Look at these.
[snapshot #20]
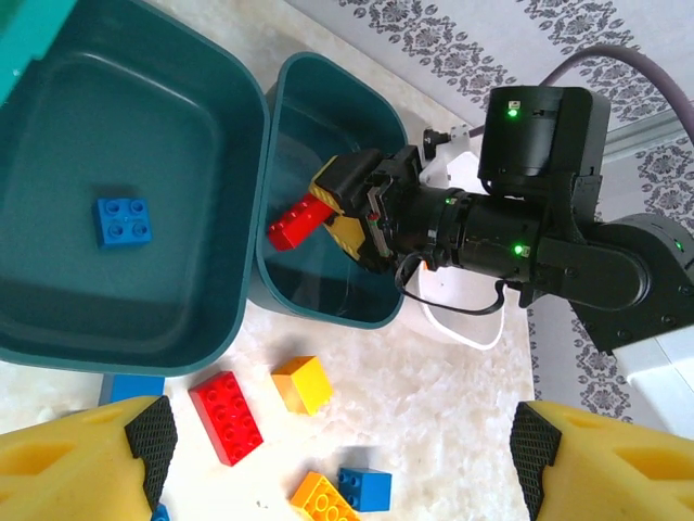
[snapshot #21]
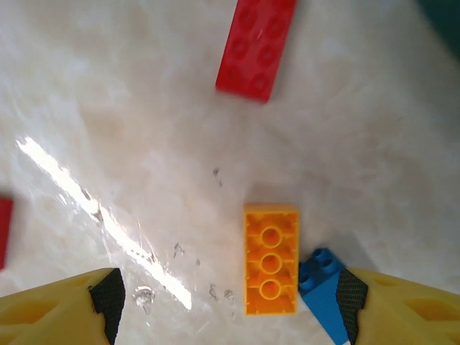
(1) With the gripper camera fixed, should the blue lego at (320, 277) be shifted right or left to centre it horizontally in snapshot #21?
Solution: Left
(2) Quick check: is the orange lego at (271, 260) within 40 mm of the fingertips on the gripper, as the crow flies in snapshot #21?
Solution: No
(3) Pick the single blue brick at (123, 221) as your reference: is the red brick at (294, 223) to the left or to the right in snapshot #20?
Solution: Right
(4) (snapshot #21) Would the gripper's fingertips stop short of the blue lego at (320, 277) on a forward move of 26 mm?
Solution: Yes
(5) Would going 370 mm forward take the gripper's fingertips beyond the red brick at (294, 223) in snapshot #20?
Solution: Yes
